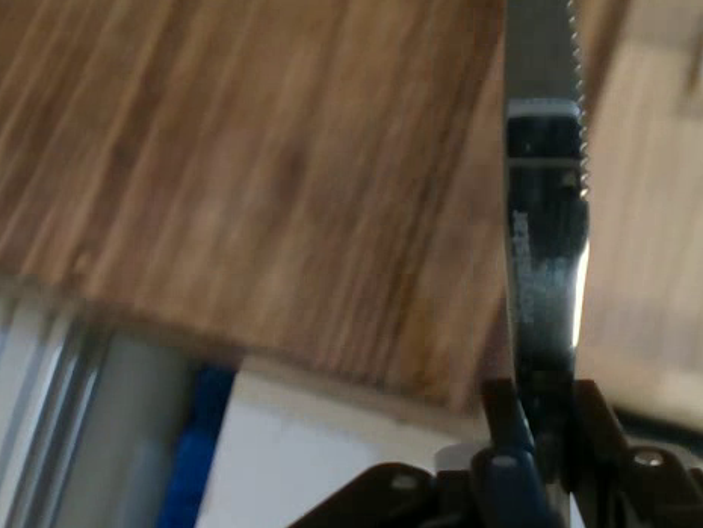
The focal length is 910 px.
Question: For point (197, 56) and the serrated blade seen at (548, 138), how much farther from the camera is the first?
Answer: 301 millimeters

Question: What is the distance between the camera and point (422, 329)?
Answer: 391 millimeters

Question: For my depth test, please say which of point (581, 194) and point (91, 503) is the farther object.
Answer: Point (91, 503)

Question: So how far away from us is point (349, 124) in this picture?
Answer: 430 millimeters

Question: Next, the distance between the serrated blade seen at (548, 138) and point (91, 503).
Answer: 580 millimeters

